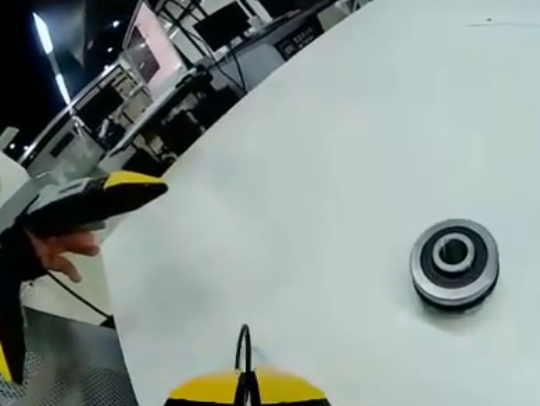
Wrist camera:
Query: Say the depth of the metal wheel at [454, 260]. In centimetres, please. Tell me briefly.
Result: Approximately 10.4 centimetres.
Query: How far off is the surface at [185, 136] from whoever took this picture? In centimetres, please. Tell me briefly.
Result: 345.3 centimetres or so.
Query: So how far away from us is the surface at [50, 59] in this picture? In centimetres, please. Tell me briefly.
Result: 283.5 centimetres from the camera.
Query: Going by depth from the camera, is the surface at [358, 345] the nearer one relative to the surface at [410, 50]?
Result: yes
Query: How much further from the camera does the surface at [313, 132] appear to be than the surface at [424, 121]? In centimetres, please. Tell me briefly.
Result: My estimate is 9.2 centimetres.
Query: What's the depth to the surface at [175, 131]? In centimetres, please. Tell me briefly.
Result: 343.6 centimetres, roughly.
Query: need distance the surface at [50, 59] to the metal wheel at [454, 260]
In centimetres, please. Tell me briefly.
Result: Approximately 456.1 centimetres.
